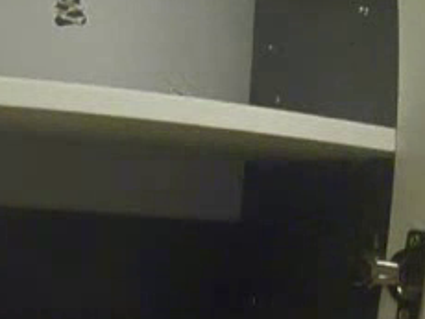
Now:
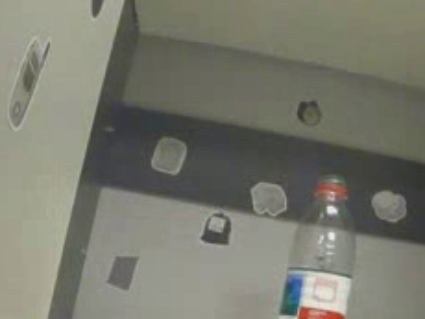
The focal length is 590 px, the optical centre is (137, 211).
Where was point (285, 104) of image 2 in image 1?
out of view
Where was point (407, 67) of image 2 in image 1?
out of view
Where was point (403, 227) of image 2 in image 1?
out of view
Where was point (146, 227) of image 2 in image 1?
out of view
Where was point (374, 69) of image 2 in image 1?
out of view
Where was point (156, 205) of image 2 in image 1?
out of view
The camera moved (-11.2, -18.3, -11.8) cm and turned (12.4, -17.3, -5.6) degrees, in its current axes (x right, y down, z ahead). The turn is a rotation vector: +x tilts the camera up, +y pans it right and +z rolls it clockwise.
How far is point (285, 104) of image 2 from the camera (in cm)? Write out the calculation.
In image 1: out of view, so can't triangulate
Depth by eye ≈ 74.0 cm
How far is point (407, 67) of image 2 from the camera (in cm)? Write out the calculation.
In image 1: out of view, so can't triangulate
Depth by eye ≈ 67.3 cm
